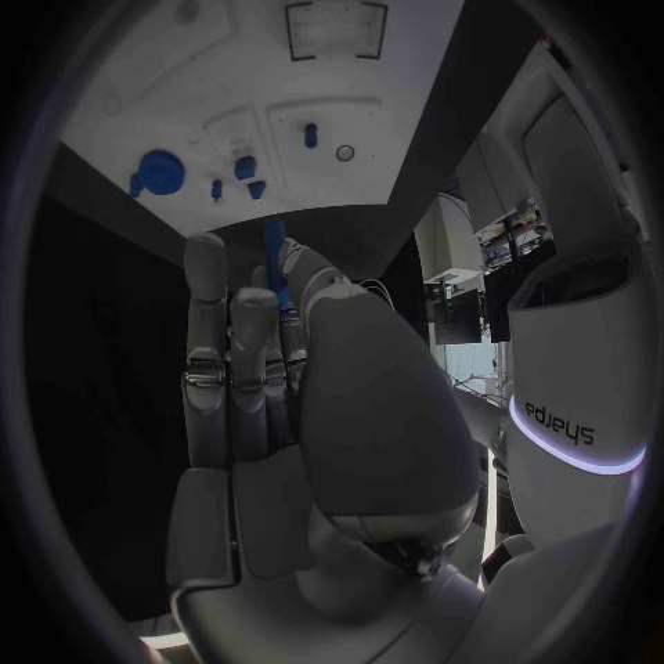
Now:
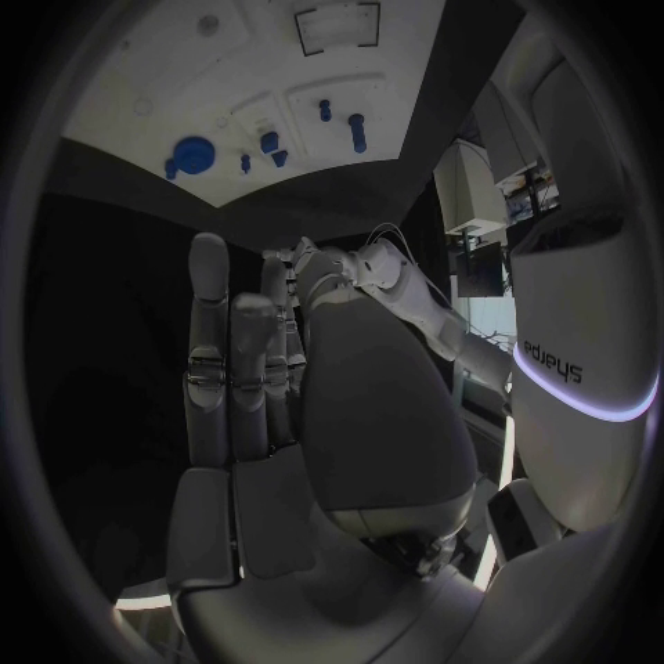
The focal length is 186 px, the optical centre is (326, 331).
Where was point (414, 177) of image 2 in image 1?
[400, 226]
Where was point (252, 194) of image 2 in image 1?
[225, 228]
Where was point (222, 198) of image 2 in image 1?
[190, 228]
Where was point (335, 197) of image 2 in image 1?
[315, 241]
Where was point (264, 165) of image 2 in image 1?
[238, 195]
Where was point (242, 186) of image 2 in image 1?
[213, 217]
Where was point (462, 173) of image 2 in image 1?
[441, 224]
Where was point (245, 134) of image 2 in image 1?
[219, 155]
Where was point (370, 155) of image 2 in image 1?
[356, 197]
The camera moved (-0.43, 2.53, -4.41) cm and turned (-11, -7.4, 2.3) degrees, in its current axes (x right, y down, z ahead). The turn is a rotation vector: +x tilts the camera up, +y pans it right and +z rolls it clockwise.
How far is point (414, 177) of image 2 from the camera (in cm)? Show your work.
In image 1: (400, 226)
Lens distortion: too large to triangulate
Depth ≈ 33.8 cm
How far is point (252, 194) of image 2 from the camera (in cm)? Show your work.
In image 1: (225, 228)
Lens distortion: too large to triangulate
Depth ≈ 33.0 cm
